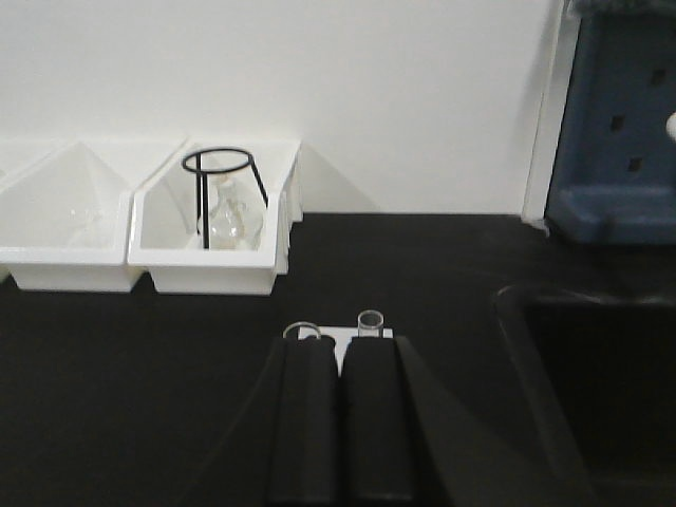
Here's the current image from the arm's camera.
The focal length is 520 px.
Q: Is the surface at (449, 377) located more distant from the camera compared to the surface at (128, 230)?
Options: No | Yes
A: No
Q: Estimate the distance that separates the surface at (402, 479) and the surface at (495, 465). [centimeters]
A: 1.4 cm
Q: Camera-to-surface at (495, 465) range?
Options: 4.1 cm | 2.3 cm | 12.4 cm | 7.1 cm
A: 7.1 cm
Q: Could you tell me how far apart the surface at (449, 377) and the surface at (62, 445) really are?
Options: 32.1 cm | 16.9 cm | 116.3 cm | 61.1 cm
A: 32.1 cm
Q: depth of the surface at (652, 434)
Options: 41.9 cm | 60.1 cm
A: 60.1 cm
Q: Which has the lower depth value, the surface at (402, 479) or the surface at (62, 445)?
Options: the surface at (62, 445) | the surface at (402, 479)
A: the surface at (402, 479)
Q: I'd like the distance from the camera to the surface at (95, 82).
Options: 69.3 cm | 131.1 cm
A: 69.3 cm
